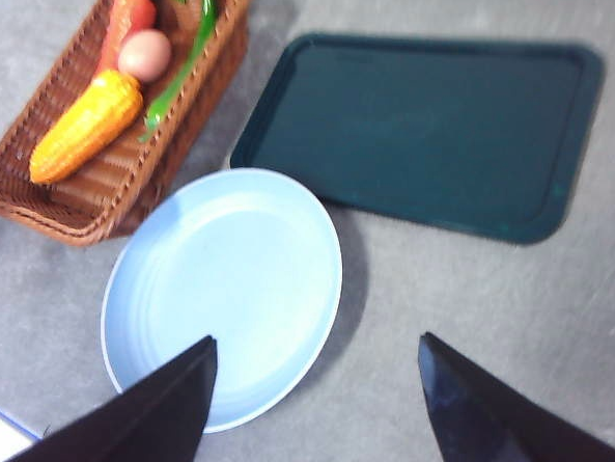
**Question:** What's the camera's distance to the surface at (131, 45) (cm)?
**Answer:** Around 46.1 cm.

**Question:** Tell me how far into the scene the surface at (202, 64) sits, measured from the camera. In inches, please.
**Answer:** Somewhere near 15.6 in.

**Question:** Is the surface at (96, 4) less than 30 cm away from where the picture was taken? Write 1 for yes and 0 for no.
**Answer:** 0

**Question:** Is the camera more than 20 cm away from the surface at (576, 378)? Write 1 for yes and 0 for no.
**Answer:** 1

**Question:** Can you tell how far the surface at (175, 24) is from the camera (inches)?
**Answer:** Estimated at 20.1 in.

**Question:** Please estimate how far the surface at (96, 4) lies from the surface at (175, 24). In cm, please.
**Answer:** Straight line: 7.8 cm.

